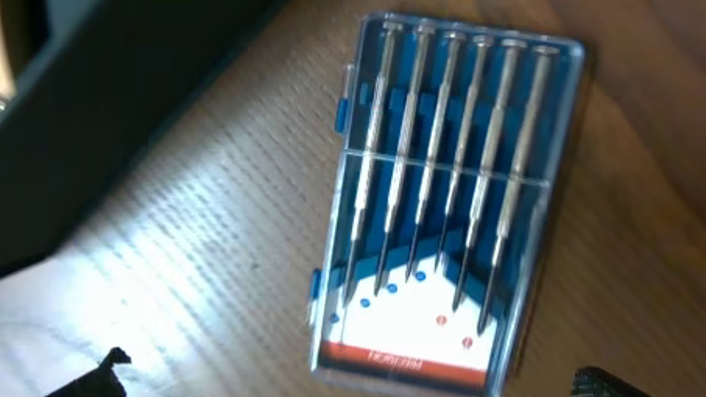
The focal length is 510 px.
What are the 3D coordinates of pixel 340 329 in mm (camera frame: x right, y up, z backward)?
(-5, -52, -197)

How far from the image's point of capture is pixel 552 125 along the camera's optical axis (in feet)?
0.583

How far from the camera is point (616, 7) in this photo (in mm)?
170

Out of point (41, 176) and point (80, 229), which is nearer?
point (41, 176)

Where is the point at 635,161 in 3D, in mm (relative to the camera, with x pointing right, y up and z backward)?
(98, 13, -177)

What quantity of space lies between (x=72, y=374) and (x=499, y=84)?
0.214 meters

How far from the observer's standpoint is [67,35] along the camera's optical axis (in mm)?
105

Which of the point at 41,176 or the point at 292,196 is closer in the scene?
the point at 41,176

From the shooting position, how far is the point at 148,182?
19.7cm

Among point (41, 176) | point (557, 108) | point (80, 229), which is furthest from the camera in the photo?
point (80, 229)

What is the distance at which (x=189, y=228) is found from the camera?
19.9 centimetres

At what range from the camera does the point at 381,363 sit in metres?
0.198

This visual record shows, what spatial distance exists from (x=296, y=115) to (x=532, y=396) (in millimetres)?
141

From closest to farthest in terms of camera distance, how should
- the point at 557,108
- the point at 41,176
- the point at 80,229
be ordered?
the point at 41,176
the point at 557,108
the point at 80,229

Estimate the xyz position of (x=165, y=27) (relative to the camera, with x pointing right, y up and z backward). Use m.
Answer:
(-0.048, 0.044, -0.132)

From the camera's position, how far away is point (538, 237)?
184mm

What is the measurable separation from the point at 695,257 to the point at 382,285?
11.2cm

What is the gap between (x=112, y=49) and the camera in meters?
0.121

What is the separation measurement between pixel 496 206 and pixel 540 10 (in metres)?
0.067

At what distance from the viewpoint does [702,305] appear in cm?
18.3

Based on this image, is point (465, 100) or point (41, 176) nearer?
point (41, 176)

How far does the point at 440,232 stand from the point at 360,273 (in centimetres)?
3.4

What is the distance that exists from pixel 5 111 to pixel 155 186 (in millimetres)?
90
